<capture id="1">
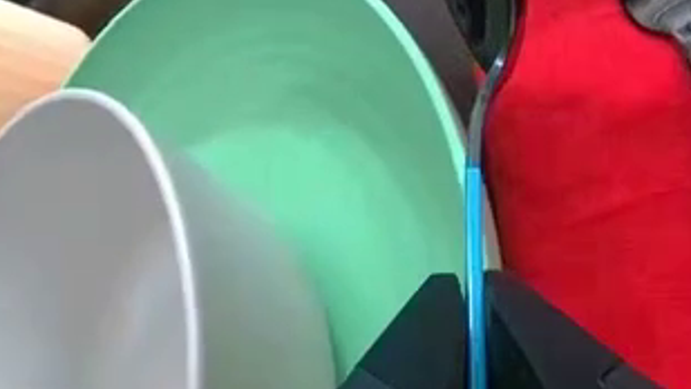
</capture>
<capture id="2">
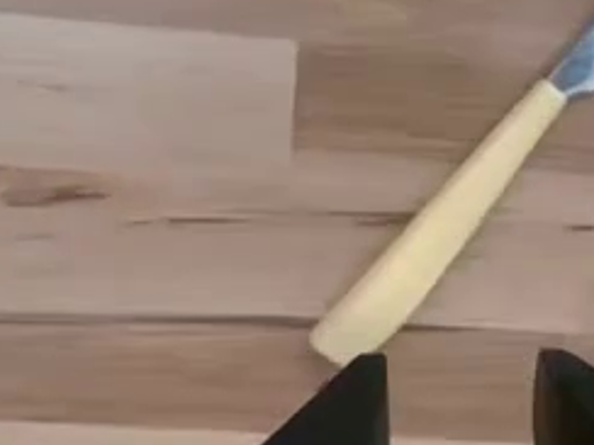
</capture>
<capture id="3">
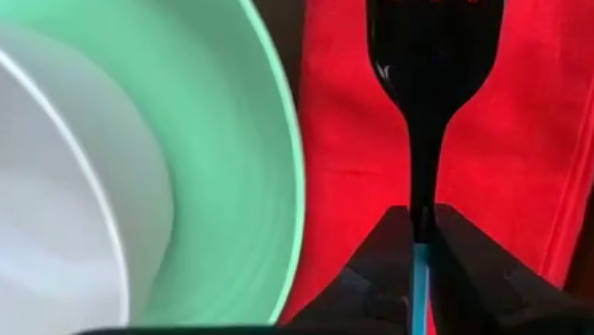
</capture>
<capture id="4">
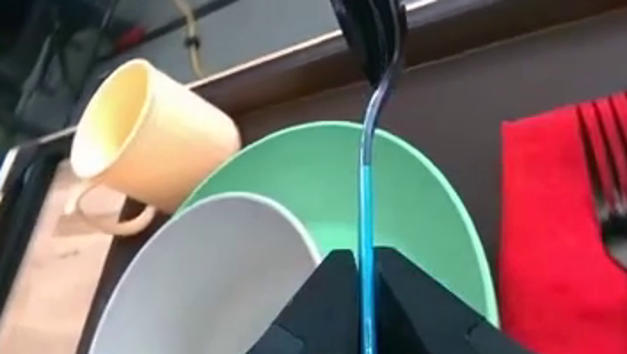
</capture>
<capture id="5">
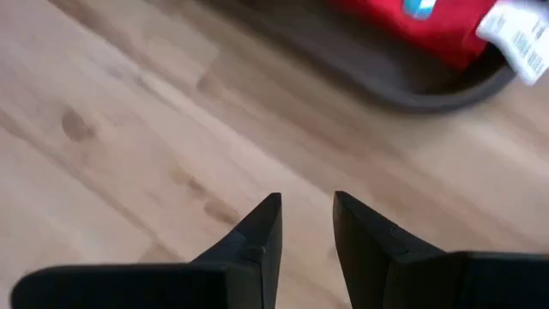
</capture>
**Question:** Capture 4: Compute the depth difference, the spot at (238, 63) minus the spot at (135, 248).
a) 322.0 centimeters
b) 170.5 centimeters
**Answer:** b)

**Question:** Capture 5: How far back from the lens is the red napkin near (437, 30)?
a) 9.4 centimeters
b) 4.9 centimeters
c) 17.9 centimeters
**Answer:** c)

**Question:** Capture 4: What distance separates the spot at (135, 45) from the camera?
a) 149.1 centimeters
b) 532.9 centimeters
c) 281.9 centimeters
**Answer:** c)

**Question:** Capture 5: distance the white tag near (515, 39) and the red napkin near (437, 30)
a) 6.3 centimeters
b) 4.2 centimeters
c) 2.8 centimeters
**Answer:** b)

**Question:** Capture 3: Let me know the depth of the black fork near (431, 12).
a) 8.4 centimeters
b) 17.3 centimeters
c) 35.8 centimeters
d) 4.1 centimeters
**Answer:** a)

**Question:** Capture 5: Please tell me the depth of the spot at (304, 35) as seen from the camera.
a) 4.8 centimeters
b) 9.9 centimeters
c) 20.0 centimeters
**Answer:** c)

